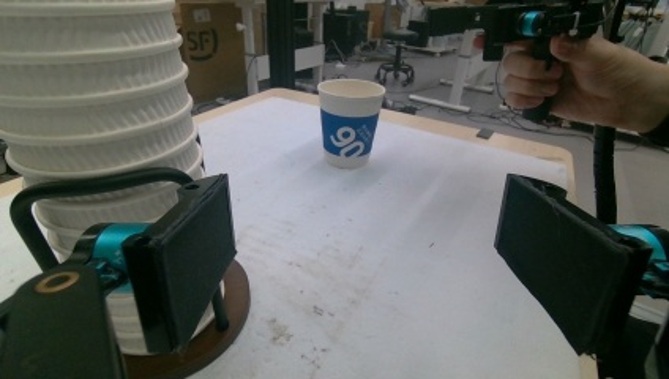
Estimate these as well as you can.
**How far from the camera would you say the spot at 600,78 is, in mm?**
Approximately 288 mm.

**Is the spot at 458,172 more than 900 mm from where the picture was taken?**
No.

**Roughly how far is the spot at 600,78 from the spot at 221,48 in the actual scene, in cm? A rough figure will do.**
Approximately 256 cm.

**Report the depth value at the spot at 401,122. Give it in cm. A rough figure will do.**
Approximately 58 cm.

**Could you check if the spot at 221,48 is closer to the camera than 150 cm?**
No.

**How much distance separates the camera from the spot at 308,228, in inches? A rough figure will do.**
Approximately 13 in.

